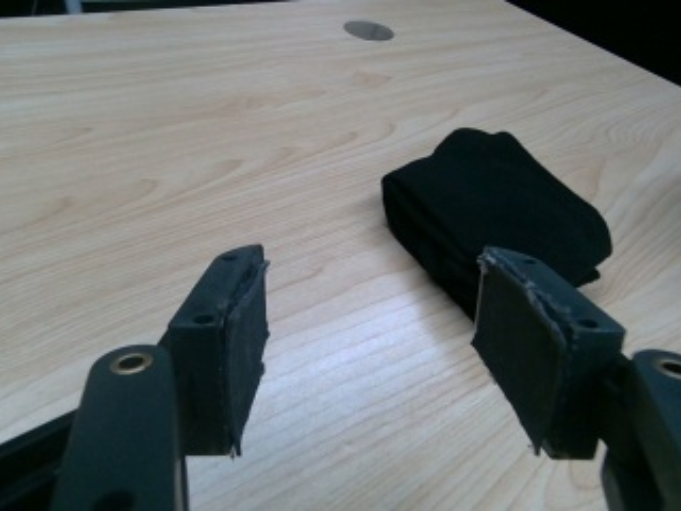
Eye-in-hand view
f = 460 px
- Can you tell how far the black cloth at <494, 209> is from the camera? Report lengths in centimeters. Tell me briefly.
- About 22.1 centimeters from the camera.
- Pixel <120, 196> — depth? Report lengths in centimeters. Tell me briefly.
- Depth: 23.5 centimeters.
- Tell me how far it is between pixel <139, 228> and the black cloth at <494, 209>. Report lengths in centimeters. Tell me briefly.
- Approximately 17.1 centimeters.
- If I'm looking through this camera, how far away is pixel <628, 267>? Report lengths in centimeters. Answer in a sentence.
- That's 25.9 centimeters.
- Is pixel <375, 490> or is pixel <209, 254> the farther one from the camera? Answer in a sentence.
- I'd go with pixel <209, 254>.
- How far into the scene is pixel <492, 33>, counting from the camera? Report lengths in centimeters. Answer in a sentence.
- I'd say 50.2 centimeters.
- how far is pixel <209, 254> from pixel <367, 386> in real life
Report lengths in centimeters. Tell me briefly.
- Around 9.6 centimeters.
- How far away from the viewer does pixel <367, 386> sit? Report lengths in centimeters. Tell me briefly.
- Approximately 18.2 centimeters.
